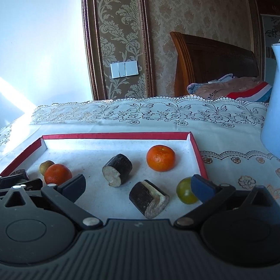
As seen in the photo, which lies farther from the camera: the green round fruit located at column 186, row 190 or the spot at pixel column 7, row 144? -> the spot at pixel column 7, row 144
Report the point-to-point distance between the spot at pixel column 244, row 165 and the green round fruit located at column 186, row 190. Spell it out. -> thirteen centimetres
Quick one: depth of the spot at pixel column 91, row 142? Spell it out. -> thirty centimetres
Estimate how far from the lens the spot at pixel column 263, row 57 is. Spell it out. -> two hundred eleven centimetres
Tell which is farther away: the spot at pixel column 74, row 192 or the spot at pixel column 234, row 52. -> the spot at pixel column 234, row 52
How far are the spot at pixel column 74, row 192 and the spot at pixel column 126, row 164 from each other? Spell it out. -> twelve centimetres
